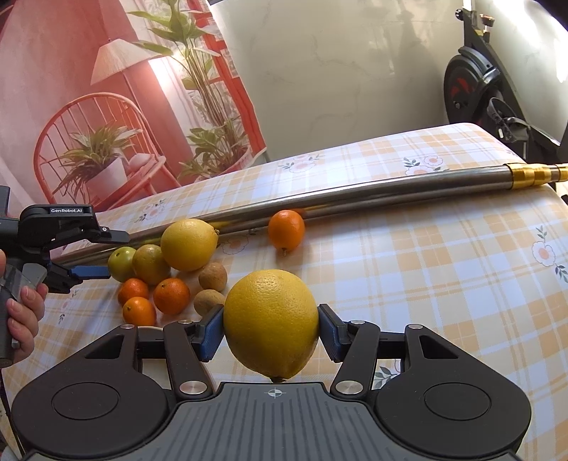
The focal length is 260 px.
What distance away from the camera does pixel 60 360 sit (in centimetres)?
25.1

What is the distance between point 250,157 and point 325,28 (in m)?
0.732

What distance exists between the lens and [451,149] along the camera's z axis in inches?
11.82

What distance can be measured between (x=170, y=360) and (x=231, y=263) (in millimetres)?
213

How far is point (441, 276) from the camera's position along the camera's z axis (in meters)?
0.186

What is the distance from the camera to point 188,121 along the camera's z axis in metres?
0.871

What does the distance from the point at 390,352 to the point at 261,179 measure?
1.130 ft

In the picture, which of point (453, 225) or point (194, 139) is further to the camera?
point (194, 139)

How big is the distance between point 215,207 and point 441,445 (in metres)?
0.377

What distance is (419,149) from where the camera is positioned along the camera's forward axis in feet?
1.060

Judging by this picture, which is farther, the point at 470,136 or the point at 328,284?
the point at 470,136

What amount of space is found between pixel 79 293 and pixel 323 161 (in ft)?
1.448

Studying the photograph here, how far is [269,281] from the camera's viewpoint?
12.1 centimetres

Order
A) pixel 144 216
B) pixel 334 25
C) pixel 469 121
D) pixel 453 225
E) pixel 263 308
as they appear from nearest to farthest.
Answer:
pixel 263 308 < pixel 453 225 < pixel 144 216 < pixel 469 121 < pixel 334 25

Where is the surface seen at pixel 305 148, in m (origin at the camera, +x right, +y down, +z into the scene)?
(0.165, -0.534, 1.330)

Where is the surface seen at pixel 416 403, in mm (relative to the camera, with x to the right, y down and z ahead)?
(33, 36, 47)

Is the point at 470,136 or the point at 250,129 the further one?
the point at 250,129

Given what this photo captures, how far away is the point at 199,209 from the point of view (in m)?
0.390

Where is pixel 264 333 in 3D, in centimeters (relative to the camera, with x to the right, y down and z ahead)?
(-0.4, 3.5, 10.7)

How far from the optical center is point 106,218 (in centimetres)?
52.7

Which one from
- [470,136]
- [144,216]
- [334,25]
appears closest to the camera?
[470,136]

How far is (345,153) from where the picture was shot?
1.234 ft

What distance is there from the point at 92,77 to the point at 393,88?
128.5 cm
